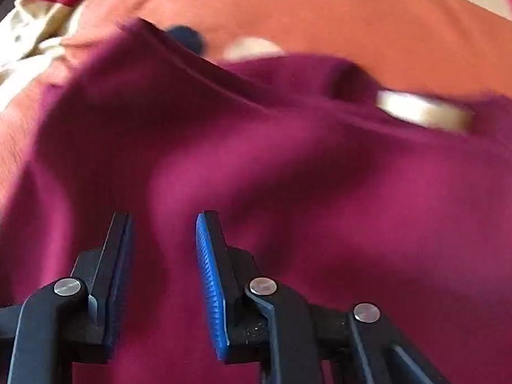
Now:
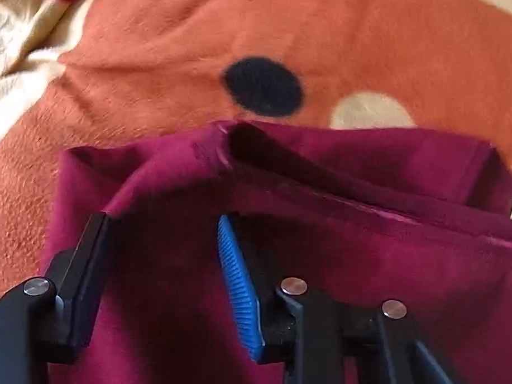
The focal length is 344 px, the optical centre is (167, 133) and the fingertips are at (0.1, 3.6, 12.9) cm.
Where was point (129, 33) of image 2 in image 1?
[104, 21]
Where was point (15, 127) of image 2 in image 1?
[26, 87]
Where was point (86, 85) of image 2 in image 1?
[74, 57]
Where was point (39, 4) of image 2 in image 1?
[50, 8]
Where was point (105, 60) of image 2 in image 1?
[87, 39]
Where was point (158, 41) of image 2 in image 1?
[120, 24]
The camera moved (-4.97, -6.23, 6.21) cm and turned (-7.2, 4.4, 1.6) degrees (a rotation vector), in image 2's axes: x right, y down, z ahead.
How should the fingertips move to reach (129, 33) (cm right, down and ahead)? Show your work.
Same point in image 1: (104, 21)
Lens distortion: small
Without the rotation = (104, 21) rotated by (7.2, -4.4, -1.6) degrees = (68, -29)
Disparity in y = -29 - 33 = -62 px
Pixels from centre = -29 - 133 = -162 px
Depth = (focal length × move down - pixels from centre × move ahead) / disparity = (344 × (-6.23) - (-162) × 6.21) / (-62) = (-2143.12 - (-1006.02)) / (-62) = -1137.1 / (-62) = 18.3 cm
Right of the camera ≈ -2.1 cm
Down from the camera ≈ -5.5 cm
Offset = (right, down, depth) - fingertips = (-2.1, -5.5, 18.3) - (0.1, 3.6, 12.9) = (-2.2, -9.1, 5.4) cm
Is that point where the fingertips would close? no
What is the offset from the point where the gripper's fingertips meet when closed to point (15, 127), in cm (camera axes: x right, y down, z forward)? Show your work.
Same point in image 1: (26, 87)
Lens distortion: large, but it has little effect on this depth
Without the rotation = (26, 87) rotated by (7.2, -4.4, -1.6) degrees = (-12, 44)
Disparity in y = 44 - 127 = -83 px
Pixels from centre = 44 - 133 = -89 px
Depth = (focal length × move down - pixels from centre × move ahead) / disparity = (344 × (-6.23) - (-89) × 6.21) / (-83) = (-2143.12 - (-552.69)) / (-83) = -1590.43 / (-83) = 19.2 cm
Right of the camera ≈ -9.1 cm
Down from the camera ≈ -0.4 cm
Offset = (right, down, depth) - fingertips = (-9.1, -0.4, 19.2) - (0.1, 3.6, 12.9) = (-9.2, -4.0, 6.3) cm
Is that point where the fingertips would close? no
